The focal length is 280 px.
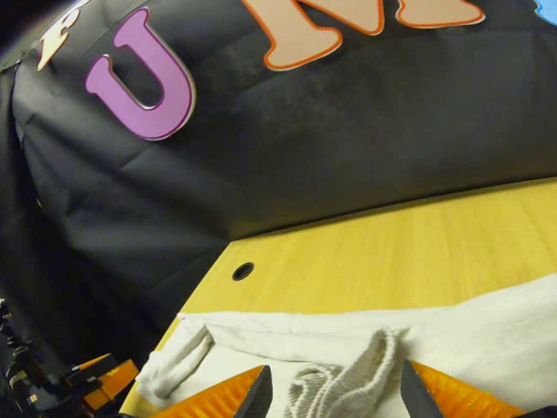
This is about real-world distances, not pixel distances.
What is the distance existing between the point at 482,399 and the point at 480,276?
244mm

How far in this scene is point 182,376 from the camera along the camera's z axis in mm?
340

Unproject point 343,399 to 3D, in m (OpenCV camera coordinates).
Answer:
(0.039, 0.148, 0.143)

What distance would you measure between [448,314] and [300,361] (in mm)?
171

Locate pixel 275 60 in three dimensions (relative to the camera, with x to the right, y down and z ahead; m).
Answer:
(-0.018, -0.257, 0.361)

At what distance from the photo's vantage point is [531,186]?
0.326m

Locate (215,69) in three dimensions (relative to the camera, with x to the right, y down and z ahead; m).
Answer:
(-0.114, -0.261, 0.391)

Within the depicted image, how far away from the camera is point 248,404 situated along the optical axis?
0.090 meters

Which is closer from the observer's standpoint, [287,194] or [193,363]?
[193,363]

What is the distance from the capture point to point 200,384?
12.54 inches

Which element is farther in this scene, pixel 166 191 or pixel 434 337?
pixel 166 191

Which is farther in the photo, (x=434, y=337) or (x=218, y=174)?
(x=218, y=174)

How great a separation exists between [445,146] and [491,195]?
0.437 feet

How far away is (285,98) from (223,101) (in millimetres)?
106

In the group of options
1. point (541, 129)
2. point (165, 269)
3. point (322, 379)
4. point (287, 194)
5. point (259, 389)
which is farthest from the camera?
point (165, 269)

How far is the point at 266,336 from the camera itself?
32.0 cm

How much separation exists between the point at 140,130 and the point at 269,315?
472 mm

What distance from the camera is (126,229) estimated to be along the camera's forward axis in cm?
67.0

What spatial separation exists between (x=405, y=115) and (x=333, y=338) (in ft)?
1.180

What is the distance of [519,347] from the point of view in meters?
0.115

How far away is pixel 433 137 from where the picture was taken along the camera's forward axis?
35.9 centimetres

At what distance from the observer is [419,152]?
1.257ft

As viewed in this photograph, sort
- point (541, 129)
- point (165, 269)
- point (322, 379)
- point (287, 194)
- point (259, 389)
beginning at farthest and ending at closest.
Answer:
point (165, 269)
point (287, 194)
point (541, 129)
point (322, 379)
point (259, 389)
